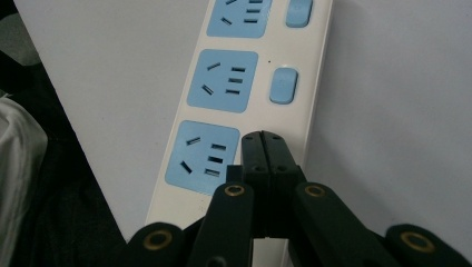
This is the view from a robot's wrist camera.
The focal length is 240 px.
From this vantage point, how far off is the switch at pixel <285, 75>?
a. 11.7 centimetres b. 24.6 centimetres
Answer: a
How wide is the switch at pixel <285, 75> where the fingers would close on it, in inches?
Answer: 0.5 inches
